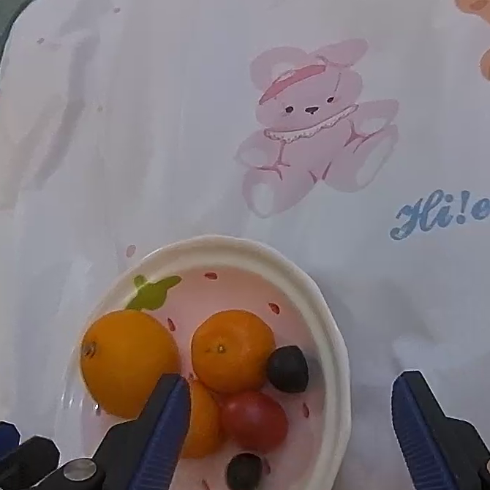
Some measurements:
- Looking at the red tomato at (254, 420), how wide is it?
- 1.3 inches.
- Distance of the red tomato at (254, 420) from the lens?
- 7.9 inches.
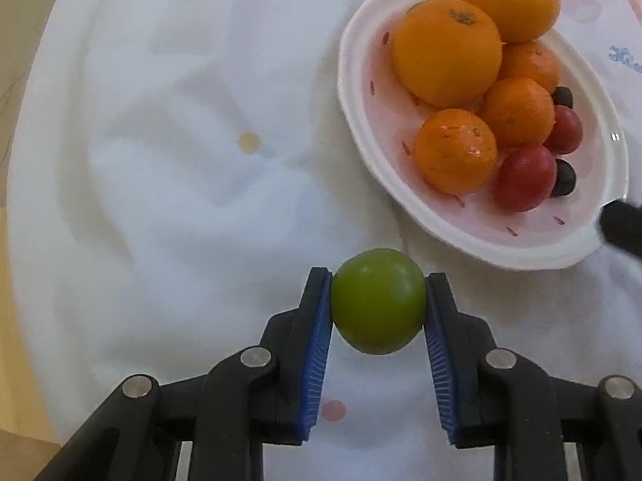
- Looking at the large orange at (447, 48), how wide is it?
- 2.3 inches.
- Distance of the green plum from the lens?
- 4.1 inches.
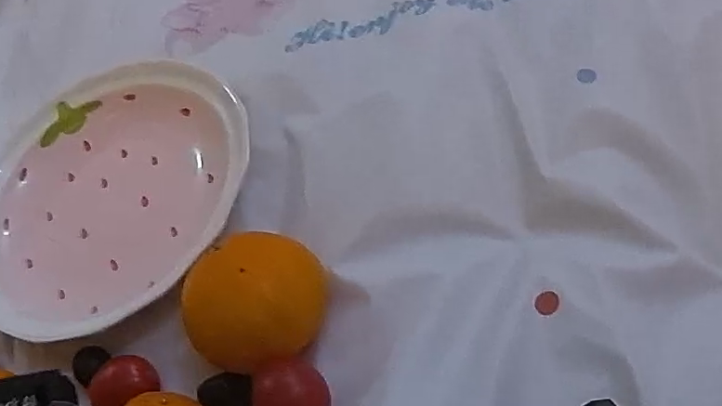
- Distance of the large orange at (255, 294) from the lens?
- 8.9 inches.
